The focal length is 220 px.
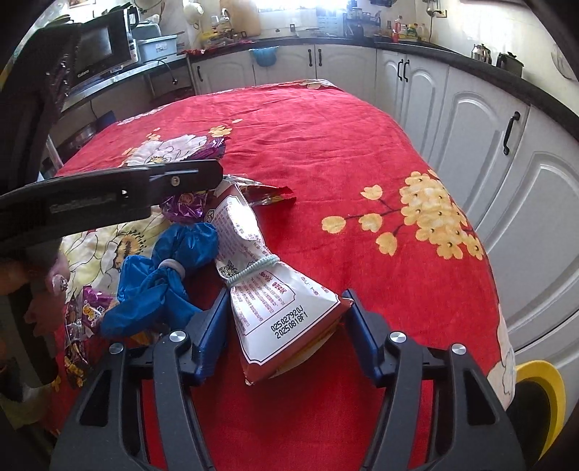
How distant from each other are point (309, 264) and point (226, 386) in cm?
8.7

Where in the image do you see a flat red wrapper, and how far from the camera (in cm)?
[267,193], 16.7 cm

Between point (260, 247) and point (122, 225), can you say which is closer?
point (260, 247)

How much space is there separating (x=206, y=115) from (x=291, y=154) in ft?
0.816

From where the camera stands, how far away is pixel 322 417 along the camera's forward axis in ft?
0.258

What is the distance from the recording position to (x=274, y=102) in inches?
13.71

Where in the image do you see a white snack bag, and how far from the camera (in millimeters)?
(274, 308), 90 millimeters

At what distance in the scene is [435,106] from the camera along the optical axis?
2.048 ft

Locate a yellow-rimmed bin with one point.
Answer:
(542, 391)

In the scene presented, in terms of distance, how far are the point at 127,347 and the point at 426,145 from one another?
3.533 ft

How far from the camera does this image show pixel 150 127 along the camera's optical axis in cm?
36.5

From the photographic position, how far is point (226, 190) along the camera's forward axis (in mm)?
151

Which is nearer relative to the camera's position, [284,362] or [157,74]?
[284,362]

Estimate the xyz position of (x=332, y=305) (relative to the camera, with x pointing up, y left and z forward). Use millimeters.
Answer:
(-29, -19, 91)

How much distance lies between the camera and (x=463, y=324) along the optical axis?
9.1 centimetres

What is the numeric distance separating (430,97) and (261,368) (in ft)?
3.381

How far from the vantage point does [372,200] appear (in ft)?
0.536

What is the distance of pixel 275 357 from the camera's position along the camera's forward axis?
0.255 ft

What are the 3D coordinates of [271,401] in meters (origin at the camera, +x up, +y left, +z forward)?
(-0.079, 0.008, 0.086)

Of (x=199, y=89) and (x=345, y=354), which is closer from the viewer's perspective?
(x=345, y=354)
